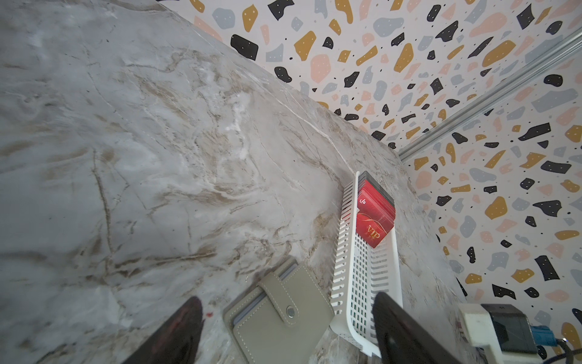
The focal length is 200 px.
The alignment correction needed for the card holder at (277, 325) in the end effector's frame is 11 millimeters left and 114 millimeters down.
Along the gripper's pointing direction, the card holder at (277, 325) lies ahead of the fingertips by 61 millimeters.
